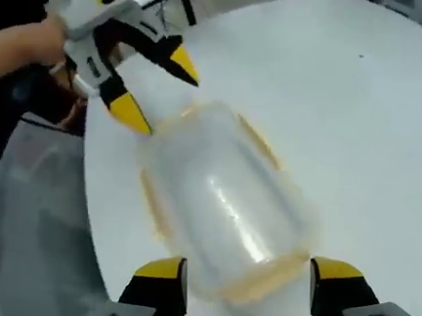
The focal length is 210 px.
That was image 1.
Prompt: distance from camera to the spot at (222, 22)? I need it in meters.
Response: Approximately 0.562 m.

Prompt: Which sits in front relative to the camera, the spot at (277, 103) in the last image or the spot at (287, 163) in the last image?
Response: That would be the spot at (287, 163) in the last image.

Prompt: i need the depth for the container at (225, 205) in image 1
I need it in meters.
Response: About 0.230 m.

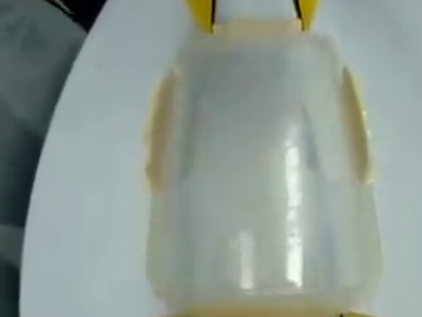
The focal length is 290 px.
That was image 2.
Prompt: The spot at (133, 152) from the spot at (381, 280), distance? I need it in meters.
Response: Roughly 0.231 m in a straight line.

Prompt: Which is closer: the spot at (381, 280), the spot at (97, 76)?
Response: The spot at (381, 280), by the look of it.

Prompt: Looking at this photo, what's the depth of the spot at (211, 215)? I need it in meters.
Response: The spot at (211, 215) sits about 0.182 m away.

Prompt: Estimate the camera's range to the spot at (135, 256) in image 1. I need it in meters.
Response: I'd say 0.227 m.

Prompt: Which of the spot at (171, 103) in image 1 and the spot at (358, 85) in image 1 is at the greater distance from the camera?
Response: Probably the spot at (171, 103) in image 1.

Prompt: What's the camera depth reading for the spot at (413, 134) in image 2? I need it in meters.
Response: About 0.239 m.

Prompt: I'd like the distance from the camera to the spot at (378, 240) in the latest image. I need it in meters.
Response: 0.197 m from the camera.

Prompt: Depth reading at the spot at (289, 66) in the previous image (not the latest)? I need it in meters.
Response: 0.338 m.

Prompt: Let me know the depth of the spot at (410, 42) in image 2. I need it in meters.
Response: The camera is 0.307 m from the spot at (410, 42) in image 2.

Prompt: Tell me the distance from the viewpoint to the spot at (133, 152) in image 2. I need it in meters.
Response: 0.251 m from the camera.

